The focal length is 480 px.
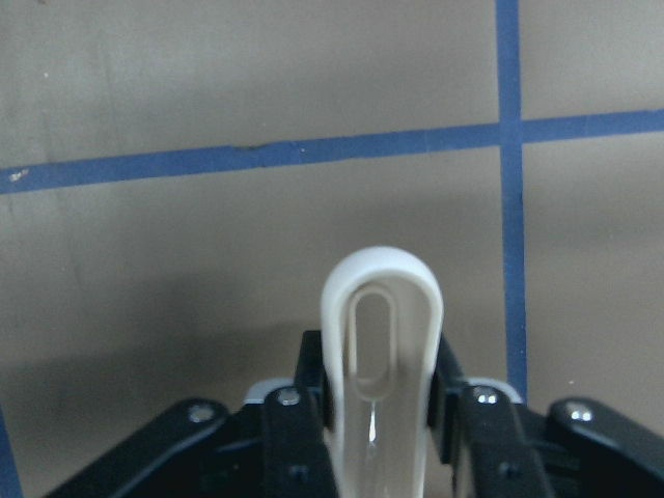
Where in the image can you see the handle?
[382,353]

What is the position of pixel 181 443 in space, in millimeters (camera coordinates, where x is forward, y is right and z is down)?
(93, -30, 38)

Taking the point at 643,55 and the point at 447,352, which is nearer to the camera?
the point at 447,352

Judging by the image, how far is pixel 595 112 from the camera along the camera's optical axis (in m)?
0.21

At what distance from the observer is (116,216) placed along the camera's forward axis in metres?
0.20

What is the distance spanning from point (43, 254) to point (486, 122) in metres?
0.19

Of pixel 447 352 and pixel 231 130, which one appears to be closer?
pixel 447 352

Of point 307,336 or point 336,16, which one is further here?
point 336,16

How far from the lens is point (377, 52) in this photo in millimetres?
197

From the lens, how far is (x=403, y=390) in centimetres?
14.7

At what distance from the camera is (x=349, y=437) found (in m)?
0.15

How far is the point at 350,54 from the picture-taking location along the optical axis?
19.6 centimetres

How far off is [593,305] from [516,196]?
2.49 inches

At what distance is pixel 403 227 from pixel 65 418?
6.54 inches

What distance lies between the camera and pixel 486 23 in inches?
7.83

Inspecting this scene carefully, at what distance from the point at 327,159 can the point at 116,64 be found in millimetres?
91

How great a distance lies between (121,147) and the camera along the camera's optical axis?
7.59 inches

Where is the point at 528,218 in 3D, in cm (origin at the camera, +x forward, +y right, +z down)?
(21.1, 8.4, -1.3)
